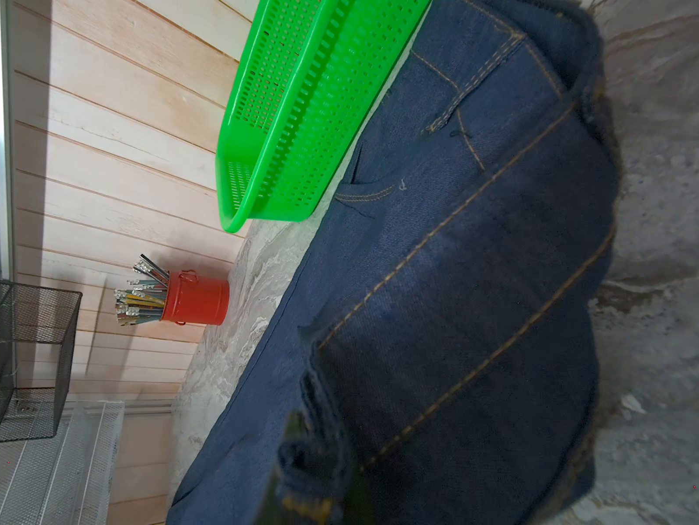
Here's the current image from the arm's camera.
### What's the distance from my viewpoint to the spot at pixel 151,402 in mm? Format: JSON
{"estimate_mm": 820}

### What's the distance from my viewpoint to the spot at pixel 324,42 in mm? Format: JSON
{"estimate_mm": 227}

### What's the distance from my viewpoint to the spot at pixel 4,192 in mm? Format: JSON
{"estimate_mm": 354}

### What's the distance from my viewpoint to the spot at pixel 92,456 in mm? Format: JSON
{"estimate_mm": 665}

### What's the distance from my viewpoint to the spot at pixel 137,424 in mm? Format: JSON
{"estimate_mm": 789}

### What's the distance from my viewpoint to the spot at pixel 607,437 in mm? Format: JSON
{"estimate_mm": 139}

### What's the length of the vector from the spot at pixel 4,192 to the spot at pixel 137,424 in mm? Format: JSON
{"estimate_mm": 705}

